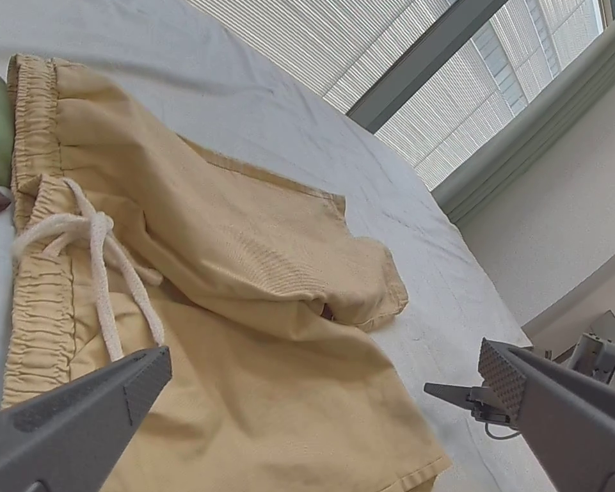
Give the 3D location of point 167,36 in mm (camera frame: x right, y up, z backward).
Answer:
(-263, 375, -502)

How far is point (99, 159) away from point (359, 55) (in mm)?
1360

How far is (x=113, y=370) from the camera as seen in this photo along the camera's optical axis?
3.11 inches

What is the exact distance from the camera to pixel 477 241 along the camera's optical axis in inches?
79.42

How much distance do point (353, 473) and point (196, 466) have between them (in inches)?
5.16

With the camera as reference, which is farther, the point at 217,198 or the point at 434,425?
the point at 434,425

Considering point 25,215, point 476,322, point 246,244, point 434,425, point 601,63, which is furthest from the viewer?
point 601,63

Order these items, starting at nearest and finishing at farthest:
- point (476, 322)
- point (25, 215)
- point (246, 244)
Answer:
point (25, 215)
point (246, 244)
point (476, 322)

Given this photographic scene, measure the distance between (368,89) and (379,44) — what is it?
0.22 metres

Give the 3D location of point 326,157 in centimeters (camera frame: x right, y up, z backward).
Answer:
(4.0, 19.0, -69.7)

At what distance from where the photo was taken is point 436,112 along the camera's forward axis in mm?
1524

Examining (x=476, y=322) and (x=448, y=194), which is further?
(x=448, y=194)

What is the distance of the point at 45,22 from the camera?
27.1 centimetres

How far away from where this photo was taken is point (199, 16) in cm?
73.8

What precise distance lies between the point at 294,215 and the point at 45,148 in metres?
0.31

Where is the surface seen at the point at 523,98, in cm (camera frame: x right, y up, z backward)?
(131.2, 84.2, -162.5)

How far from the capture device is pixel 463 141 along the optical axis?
69.08 inches

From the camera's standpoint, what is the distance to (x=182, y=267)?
196 mm

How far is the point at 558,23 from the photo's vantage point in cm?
126.2

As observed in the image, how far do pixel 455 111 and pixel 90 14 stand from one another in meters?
1.69

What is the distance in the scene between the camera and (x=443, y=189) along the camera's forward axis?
1.82m

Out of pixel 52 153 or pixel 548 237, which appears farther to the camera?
pixel 548 237

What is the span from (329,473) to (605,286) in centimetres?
279.9
